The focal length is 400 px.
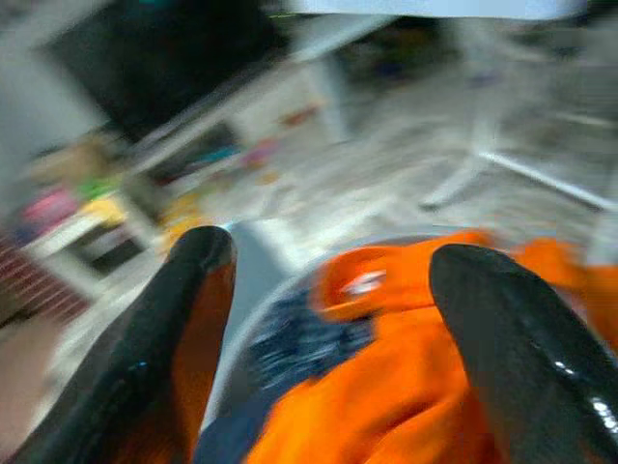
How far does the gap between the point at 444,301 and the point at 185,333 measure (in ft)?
0.21

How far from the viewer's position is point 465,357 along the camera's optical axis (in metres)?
0.09

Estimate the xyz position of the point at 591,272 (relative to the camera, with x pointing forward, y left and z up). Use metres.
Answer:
(0.200, -0.144, -0.020)

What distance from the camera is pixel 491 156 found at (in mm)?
1030

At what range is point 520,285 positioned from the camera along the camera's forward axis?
7.2cm

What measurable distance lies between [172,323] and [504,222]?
43.37 inches

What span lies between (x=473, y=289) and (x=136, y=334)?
6.6cm

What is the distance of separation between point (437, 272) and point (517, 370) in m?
0.04

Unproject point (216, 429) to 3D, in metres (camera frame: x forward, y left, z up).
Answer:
(0.293, 0.071, -0.148)

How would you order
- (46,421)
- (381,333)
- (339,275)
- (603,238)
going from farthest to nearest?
(603,238) → (339,275) → (381,333) → (46,421)

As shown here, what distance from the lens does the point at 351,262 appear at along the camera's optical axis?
13.36 inches

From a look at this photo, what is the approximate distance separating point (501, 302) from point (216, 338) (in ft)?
0.18

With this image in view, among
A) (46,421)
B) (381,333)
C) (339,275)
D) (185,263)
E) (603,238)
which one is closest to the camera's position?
(46,421)

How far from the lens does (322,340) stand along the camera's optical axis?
1.118 ft

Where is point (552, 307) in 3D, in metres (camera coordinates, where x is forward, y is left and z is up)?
(0.067, -0.041, -0.013)

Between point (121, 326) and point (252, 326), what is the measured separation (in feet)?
1.09

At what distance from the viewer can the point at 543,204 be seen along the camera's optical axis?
3.303 feet

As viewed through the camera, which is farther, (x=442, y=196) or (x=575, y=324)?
(x=442, y=196)

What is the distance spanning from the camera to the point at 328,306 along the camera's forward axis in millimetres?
317

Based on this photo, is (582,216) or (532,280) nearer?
(532,280)

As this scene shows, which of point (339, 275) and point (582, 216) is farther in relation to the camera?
point (582, 216)

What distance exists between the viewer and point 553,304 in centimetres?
6.8

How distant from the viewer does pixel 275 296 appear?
401 millimetres
